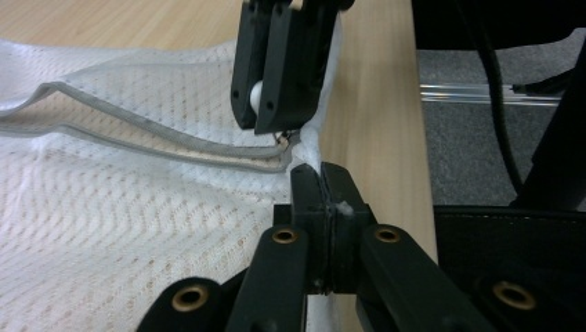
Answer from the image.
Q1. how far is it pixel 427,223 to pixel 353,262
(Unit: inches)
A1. About 2 inches

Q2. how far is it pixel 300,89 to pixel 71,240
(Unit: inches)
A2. About 5 inches

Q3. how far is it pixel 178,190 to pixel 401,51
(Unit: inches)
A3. About 6 inches

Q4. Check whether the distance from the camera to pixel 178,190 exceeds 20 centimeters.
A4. No

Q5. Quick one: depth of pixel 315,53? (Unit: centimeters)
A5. About 9 centimeters

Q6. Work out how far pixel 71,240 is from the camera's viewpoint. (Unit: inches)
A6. About 5 inches

